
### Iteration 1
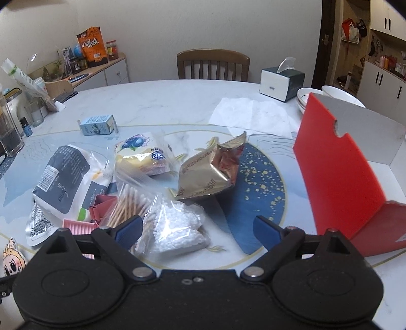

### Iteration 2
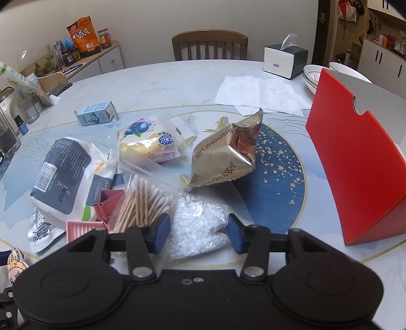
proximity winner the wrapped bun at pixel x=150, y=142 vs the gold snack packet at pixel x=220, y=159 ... the gold snack packet
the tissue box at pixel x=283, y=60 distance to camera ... 37.8 cm
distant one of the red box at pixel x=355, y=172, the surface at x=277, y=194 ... the surface at x=277, y=194
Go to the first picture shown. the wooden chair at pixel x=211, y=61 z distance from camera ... 103.2 cm
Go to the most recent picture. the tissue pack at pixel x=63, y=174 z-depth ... 16.2 cm
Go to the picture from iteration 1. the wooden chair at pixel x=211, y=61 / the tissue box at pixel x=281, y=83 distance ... 78.3 cm
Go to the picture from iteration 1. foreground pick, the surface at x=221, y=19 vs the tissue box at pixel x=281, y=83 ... the tissue box at pixel x=281, y=83
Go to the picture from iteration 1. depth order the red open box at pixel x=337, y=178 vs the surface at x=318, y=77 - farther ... the surface at x=318, y=77
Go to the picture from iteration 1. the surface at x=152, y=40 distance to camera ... 96.0 cm
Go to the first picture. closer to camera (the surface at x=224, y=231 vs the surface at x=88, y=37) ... the surface at x=224, y=231
